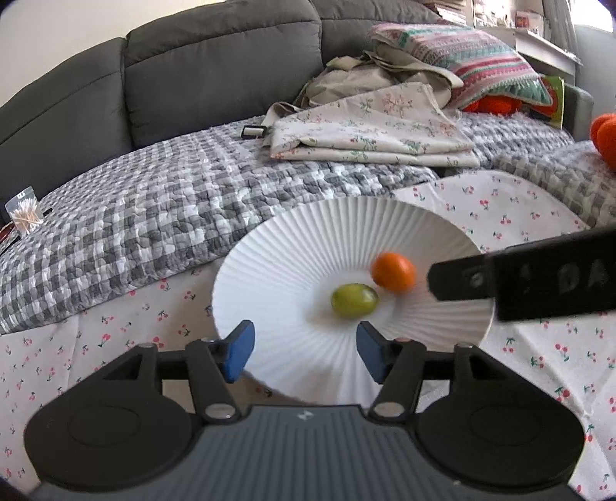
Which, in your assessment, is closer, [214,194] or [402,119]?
[214,194]

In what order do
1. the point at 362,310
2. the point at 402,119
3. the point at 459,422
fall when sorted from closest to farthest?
the point at 459,422
the point at 362,310
the point at 402,119

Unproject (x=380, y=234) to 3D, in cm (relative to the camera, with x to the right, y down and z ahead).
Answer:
(7.3, -2.3, 26.7)

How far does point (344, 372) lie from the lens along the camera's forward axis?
0.164 metres

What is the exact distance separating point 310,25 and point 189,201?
704 millimetres

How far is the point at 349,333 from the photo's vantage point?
20.9 centimetres

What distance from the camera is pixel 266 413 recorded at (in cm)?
6.0

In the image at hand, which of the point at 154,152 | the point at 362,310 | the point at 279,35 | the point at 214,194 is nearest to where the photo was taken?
the point at 362,310

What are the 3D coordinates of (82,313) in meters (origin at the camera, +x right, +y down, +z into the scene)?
(-0.265, 0.065, 0.264)

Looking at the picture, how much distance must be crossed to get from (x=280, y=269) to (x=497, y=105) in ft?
2.156

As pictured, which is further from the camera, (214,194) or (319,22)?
(319,22)

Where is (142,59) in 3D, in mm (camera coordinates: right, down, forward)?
(-464, -573, 577)

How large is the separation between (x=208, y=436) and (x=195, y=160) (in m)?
0.437

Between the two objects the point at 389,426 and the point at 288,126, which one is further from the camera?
the point at 288,126

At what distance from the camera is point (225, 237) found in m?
0.296

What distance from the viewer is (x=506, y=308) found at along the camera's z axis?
74 mm

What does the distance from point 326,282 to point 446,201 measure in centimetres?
18.8

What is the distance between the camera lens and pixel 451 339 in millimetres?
162

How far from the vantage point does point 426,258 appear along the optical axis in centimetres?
23.4

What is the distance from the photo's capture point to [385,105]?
448 millimetres

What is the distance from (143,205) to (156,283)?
0.338 ft

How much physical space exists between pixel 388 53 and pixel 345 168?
0.458m

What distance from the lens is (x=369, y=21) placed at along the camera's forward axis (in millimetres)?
672
